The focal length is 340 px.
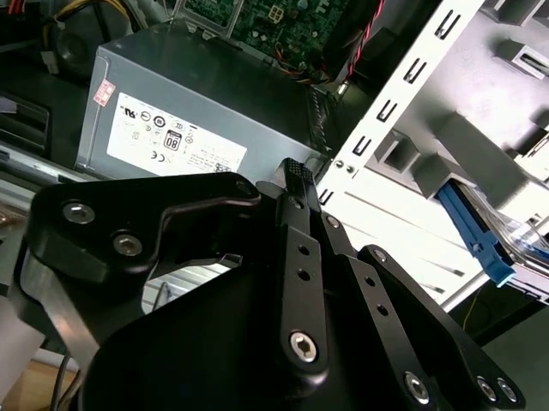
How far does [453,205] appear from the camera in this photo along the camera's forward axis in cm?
32.2

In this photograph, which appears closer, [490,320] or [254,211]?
[254,211]

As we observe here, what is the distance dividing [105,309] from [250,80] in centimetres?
21.5

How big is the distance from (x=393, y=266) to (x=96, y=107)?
17.9 cm

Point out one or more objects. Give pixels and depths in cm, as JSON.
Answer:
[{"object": "disk", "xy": [477, 232], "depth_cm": 28.3}]

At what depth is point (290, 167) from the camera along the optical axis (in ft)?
0.51

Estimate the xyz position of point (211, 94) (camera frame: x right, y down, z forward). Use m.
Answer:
(-0.035, -0.063, 0.194)

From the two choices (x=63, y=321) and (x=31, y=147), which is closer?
(x=63, y=321)

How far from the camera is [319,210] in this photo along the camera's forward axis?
131mm

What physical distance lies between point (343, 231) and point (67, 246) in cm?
8.9

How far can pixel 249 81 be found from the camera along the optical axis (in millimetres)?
244

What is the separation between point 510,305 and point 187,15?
1969mm

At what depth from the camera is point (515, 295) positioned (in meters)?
1.62

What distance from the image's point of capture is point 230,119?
0.19m

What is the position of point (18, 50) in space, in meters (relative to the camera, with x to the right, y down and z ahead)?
(-0.232, -0.140, 0.306)

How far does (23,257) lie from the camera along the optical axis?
75 mm

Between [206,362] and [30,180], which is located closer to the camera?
[206,362]

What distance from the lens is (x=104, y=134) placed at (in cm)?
20.2
